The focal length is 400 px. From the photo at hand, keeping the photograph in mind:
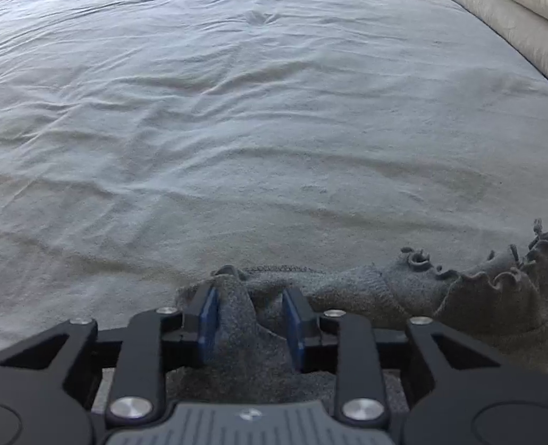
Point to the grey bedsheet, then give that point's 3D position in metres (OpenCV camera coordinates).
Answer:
(244,101), at (-0.027, -0.112, 0.356)

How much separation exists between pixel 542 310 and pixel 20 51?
0.734m

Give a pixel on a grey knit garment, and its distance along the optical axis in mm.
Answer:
(509, 308), 167 mm

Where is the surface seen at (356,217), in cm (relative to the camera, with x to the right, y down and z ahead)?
(5.1, -0.3, 24.2)

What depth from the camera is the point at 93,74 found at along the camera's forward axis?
40.9cm

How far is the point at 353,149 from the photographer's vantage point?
296 millimetres

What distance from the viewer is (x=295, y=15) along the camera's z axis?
0.586 metres

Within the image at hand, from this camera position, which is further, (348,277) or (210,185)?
(210,185)

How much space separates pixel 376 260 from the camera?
0.714 ft

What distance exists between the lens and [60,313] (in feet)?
0.594

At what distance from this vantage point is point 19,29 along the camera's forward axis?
2.073 ft

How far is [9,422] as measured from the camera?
0.047 meters

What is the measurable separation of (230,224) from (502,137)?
26.5 centimetres

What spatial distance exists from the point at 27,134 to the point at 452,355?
37.1cm

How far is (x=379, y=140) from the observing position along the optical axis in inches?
12.22

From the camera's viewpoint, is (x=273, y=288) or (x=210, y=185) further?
(x=210, y=185)

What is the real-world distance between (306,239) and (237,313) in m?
0.090

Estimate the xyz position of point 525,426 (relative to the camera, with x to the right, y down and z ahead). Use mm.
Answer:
(42, 34, 49)

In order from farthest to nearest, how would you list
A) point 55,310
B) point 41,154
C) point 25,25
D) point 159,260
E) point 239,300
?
point 25,25
point 41,154
point 159,260
point 55,310
point 239,300
